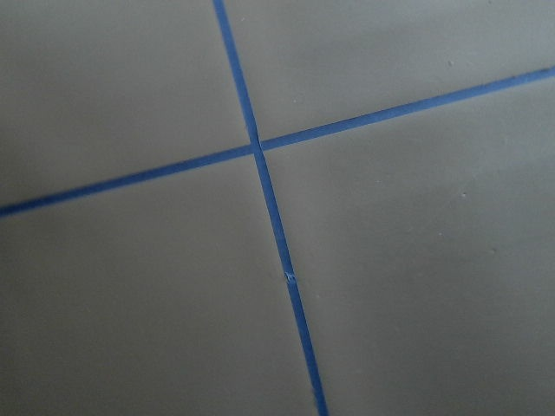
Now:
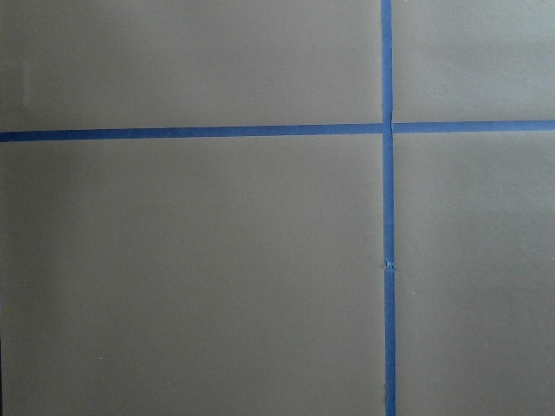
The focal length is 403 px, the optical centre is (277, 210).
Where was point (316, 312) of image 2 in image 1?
[233, 338]
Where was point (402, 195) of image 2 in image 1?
[286, 208]
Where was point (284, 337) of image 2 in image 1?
[208, 370]
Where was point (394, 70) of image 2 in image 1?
[249, 90]
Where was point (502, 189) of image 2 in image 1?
[378, 180]
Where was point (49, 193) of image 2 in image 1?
out of view
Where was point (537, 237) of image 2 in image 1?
[420, 217]
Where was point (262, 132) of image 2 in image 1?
[136, 179]
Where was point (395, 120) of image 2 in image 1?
[262, 139]
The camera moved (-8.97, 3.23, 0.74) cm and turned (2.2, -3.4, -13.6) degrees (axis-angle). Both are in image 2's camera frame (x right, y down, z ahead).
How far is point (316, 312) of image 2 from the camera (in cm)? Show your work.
Same point in image 1: (233, 338)
Lens distortion: small
Without the rotation = (233, 338) rotated by (-2.2, 3.4, 13.6) degrees = (226, 343)
Shift in x = 226 - 316 = -90 px
Pixels from centre = 226 - 277 = -51 px
Depth = (focal length * move right - pixels from centre * move ahead) / shift = (403 * (-8.97) - (-51) * 0.74) / (-90) = (-3614.91 - (-37.74)) / (-90) = -3577.17 / (-90) = 39.7 cm
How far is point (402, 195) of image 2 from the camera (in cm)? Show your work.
Same point in image 1: (286, 208)
Lens distortion: small
Without the rotation = (286, 208) rotated by (-2.2, 3.4, 13.6) degrees = (308, 228)
Shift in x = 308 - 402 = -94 px
Pixels from centre = 308 - 277 = 31 px
Depth = (focal length * move right - pixels from centre * move ahead) / shift = (403 * (-8.97) - 31 * 0.74) / (-94) = (-3614.91 - 22.94) / (-94) = -3637.85 / (-94) = 38.7 cm
